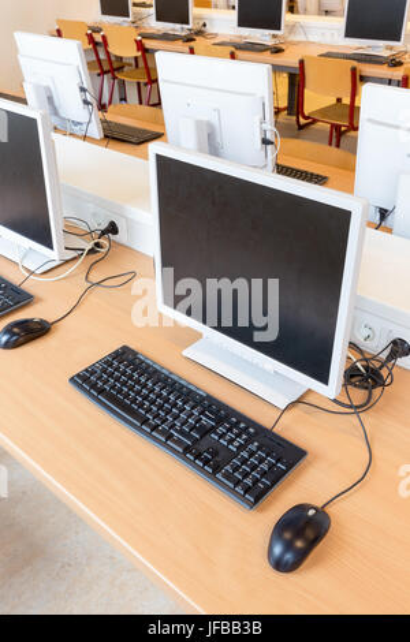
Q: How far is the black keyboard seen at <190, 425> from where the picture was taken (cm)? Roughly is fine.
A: 135 centimetres
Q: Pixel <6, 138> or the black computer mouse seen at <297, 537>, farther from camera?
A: pixel <6, 138>
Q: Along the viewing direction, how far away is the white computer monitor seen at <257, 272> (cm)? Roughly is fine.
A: 133 centimetres
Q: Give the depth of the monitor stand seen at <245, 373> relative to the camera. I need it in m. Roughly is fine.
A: 1.47 metres
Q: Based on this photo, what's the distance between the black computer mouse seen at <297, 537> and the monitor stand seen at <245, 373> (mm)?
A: 368 millimetres
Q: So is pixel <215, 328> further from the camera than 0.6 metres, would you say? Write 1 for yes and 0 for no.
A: 1
